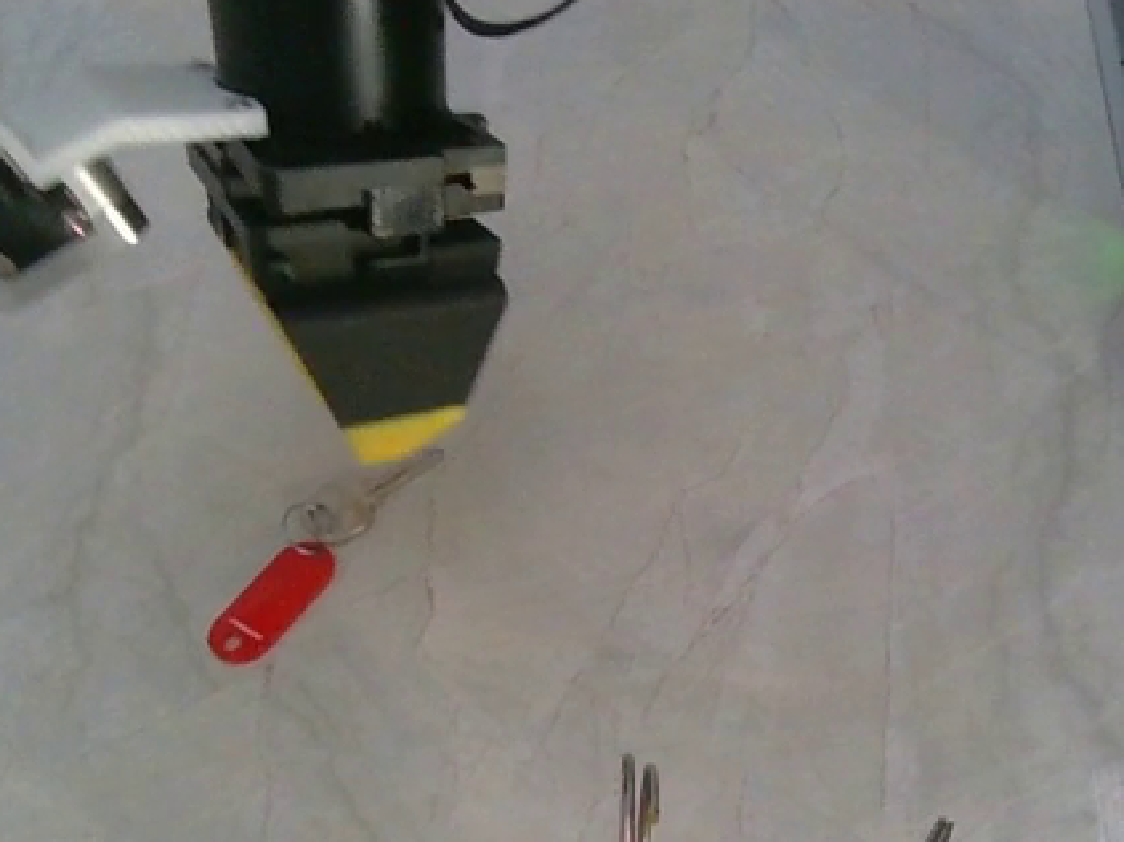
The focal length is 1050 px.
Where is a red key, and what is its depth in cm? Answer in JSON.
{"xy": [296, 577], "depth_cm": 33.2}
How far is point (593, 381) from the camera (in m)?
0.380
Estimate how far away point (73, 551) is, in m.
0.352
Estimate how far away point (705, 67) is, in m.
0.493
